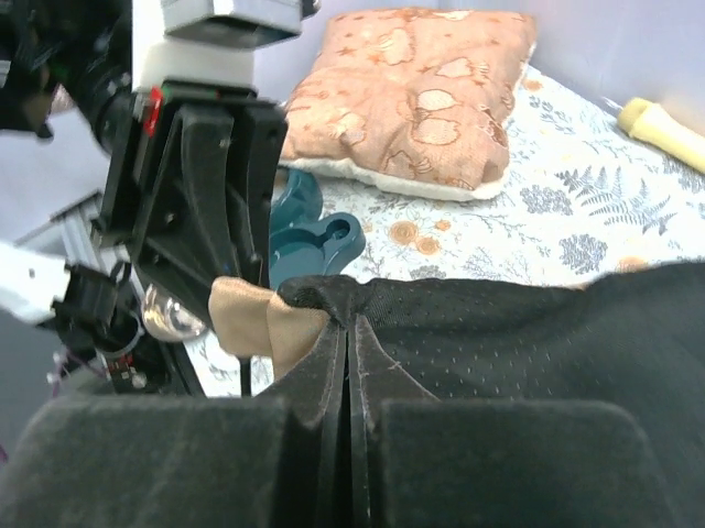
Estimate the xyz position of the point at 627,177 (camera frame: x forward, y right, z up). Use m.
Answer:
(0.585, 0.375, 0.125)

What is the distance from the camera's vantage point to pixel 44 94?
235mm

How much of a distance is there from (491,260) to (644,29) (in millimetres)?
360

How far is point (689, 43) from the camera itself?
20.55 inches

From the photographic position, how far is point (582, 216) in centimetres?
56.8

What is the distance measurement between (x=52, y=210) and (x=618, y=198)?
88.7 cm

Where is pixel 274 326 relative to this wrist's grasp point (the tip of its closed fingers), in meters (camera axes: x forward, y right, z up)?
(0.003, -0.026, -0.001)

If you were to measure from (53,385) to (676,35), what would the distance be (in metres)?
0.928

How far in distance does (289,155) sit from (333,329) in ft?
1.654

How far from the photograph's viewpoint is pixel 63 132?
0.660 m

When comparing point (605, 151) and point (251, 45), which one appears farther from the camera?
point (605, 151)

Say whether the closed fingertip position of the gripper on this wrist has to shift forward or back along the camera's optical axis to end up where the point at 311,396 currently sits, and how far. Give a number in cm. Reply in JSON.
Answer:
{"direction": "back", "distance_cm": 7.0}

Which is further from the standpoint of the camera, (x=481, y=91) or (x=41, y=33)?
(x=481, y=91)

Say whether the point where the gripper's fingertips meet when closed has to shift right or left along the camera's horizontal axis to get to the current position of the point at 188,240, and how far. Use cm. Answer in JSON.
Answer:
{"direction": "left", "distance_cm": 8.0}

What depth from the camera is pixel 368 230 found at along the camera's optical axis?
61.9 cm

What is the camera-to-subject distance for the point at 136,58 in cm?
17.0

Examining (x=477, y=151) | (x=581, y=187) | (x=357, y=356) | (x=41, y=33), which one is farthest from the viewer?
(x=581, y=187)

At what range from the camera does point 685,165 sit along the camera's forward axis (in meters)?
0.577

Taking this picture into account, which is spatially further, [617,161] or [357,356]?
[617,161]

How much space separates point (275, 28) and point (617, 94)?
2.142 ft

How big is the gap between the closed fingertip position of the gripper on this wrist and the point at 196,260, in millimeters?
103

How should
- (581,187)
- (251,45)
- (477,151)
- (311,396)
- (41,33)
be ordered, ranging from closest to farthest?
(311,396), (251,45), (41,33), (477,151), (581,187)

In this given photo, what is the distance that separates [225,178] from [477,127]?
1.459ft

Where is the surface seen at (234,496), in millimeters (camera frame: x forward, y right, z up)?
(30, -8, -16)

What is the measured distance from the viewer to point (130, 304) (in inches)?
24.41

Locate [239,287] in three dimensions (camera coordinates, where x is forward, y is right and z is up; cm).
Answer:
(15.9, -4.2, -0.7)

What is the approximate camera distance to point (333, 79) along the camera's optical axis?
0.618 m
